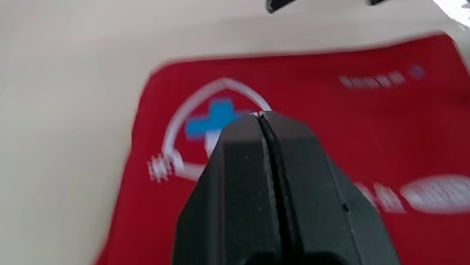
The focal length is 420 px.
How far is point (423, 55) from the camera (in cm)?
26.5
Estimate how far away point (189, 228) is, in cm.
6.3
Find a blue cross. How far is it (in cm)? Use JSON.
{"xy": [221, 111], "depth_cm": 24.7}
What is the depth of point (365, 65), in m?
0.267
